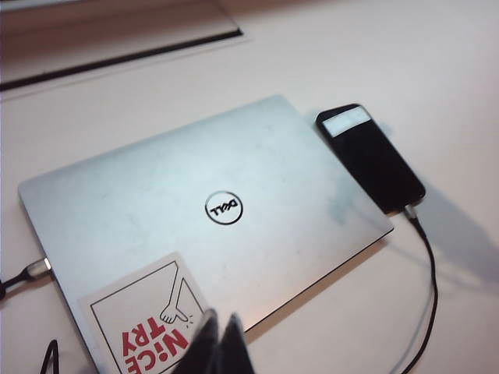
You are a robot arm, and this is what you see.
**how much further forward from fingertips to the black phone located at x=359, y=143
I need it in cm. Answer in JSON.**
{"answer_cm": 37.4}

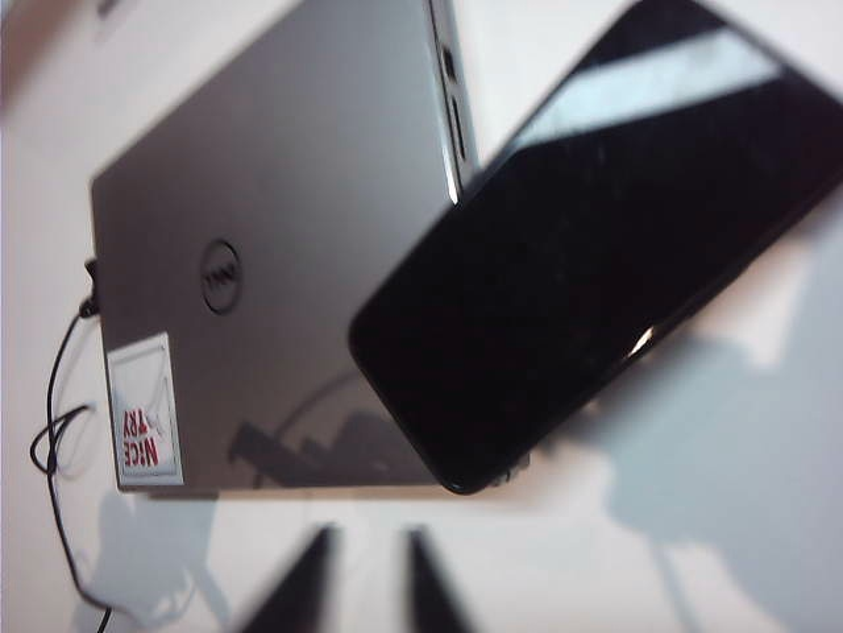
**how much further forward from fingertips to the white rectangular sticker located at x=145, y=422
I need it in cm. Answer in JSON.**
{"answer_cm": 22.5}

